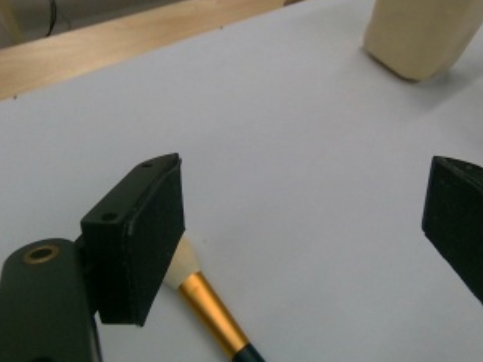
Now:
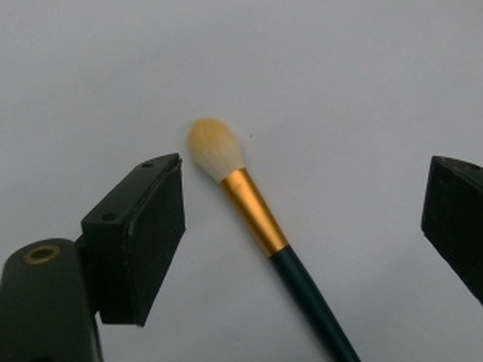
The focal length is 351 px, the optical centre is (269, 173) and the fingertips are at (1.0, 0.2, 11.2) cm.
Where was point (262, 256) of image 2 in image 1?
[224, 361]
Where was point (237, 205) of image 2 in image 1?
[195, 309]
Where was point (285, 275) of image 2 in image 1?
out of view
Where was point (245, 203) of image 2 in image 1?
[203, 306]
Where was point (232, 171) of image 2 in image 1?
[188, 275]
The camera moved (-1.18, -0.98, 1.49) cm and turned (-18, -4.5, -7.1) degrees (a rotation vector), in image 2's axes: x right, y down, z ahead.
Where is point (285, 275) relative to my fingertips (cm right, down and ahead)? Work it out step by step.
Same point in image 1: out of view, so can't triangulate
Depth ≈ 17.2 cm
Right of the camera = (x − centre x) × depth ÷ focal length = (285 − 269) × 17.2 ÷ 351 = 0.8 cm
Down from the camera = (y − centre y) × depth ÷ focal length = (275 − 173) × 17.2 ÷ 351 = 5.0 cm
From the fingertips = (right, down, depth) − fingertips = (0.8, 5.0, 17.2) − (1.0, 0.2, 11.2) = (-0.2, 4.8, 6.0) cm
Is that point where the fingertips would close? no
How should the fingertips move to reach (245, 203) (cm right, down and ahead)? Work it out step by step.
Same point in image 1: (203, 306)
Lens distortion: small
With the camera's turn undone = (203, 306) rotated by (18, 4.5, 7.1) degrees = (226, 183)
Parallax in y = 183 − 203 = -20 px
Pixels from centre = 183 − 173 = 10 px
Depth = (focal length × move down − pixels from centre × move ahead) ÷ parallax = (351 × (-0.98) − 10 × 1.49) ÷ (-20) = (-343.98 − 14.9) ÷ (-20) = -358.88 ÷ (-20) = 17.9 cm
Right of the camera = (x − centre x) × depth ÷ focal length = (245 − 269) × 17.9 ÷ 351 = -1.2 cm
Down from the camera = (y − centre y) × depth ÷ focal length = (203 − 173) × 17.9 ÷ 351 = 1.5 cm
From the fingertips = (right, down, depth) − fingertips = (-1.2, 1.5, 17.9) − (1.0, 0.2, 11.2) = (-2.2, 1.3, 6.7) cm
Is that point where the fingertips would close? no
